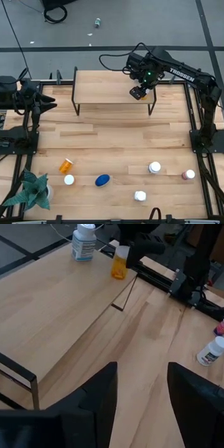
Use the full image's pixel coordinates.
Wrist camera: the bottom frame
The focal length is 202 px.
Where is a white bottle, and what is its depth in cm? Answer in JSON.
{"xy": [83, 239], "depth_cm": 46.1}
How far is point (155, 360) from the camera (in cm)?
57.7
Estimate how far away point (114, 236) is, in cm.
287.8
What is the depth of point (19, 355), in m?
0.30
